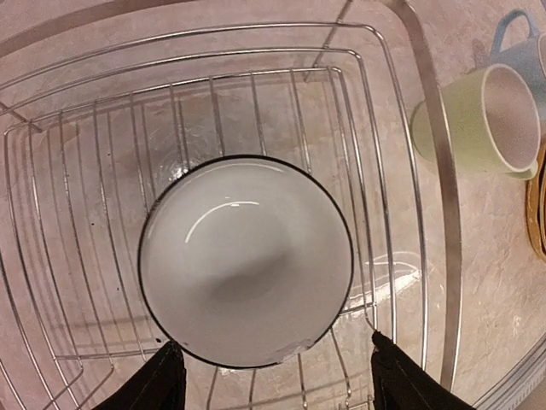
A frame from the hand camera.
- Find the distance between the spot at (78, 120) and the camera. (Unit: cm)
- Its depth is about 20.6 cm.
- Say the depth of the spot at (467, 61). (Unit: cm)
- 27.1 cm, roughly.
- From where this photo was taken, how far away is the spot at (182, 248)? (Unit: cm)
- The depth is 14.6 cm.
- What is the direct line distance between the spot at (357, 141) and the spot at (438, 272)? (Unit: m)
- My estimate is 0.159 m.
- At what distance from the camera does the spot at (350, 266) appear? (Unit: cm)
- Its depth is about 15.7 cm.
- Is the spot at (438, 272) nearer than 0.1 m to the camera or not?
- No
